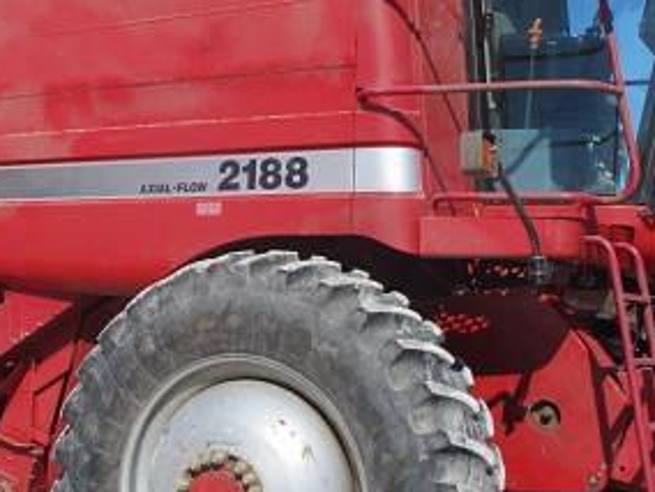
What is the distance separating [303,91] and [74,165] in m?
1.18

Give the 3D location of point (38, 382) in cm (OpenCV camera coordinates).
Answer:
(-138, 65, 540)

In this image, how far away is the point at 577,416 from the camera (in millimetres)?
4485

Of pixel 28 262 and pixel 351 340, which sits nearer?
pixel 351 340

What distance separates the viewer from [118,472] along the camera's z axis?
4369 millimetres

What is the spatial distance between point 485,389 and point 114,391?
1.47m

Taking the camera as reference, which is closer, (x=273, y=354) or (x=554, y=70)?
(x=273, y=354)

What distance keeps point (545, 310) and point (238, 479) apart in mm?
1403

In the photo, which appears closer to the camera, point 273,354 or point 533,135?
point 273,354

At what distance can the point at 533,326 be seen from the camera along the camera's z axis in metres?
4.62

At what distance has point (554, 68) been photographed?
16.9ft

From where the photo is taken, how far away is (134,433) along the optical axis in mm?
4395

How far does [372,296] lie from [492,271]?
3.28 feet

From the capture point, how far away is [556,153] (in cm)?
483

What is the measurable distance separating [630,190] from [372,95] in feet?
3.44

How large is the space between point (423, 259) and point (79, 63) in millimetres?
1818

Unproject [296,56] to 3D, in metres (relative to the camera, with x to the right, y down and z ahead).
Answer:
(-0.13, -0.78, 4.70)

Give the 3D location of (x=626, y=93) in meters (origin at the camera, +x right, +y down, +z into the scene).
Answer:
(1.17, -0.60, 4.59)

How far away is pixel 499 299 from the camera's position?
470cm

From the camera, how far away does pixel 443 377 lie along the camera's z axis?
3.94m

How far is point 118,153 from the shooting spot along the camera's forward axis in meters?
5.02
